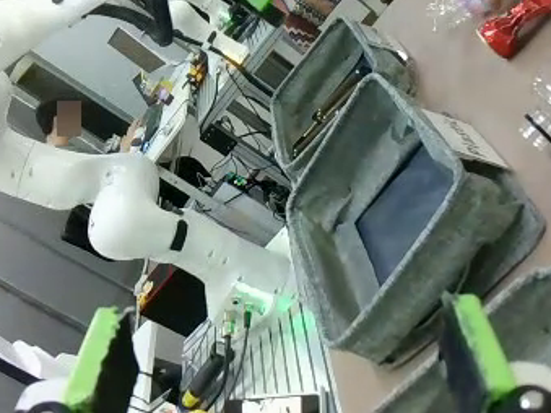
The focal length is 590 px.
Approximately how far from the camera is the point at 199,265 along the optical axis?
3.634ft

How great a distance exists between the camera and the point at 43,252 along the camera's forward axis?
14.409ft

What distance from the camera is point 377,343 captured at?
1.786 ft

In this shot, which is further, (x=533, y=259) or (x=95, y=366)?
(x=533, y=259)

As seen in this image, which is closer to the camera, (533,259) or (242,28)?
(533,259)

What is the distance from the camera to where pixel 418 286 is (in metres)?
0.511

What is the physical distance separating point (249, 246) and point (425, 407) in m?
0.726

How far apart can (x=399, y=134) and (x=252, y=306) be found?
1.683 ft

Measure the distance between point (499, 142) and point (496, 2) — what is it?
0.231 meters

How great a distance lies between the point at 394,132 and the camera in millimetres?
750

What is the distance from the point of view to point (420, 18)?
0.939 m

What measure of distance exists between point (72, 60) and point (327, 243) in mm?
4858

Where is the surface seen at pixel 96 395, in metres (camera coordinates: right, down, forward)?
(-0.034, 0.037, 0.106)

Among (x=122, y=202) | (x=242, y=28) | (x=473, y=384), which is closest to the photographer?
(x=473, y=384)

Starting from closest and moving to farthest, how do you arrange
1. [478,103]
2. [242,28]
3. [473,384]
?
[473,384] < [478,103] < [242,28]

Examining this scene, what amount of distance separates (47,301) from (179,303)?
7.460 feet

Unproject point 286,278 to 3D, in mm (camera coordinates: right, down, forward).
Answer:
(22, 141, 1142)

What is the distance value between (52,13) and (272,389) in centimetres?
70.8

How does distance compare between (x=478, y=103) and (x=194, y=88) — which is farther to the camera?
(x=194, y=88)

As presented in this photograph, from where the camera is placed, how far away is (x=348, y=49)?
105.4cm

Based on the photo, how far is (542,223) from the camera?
1.646 feet

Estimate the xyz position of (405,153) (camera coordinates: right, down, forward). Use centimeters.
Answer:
(16.8, -6.7, 74.6)

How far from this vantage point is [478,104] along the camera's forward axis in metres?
0.687
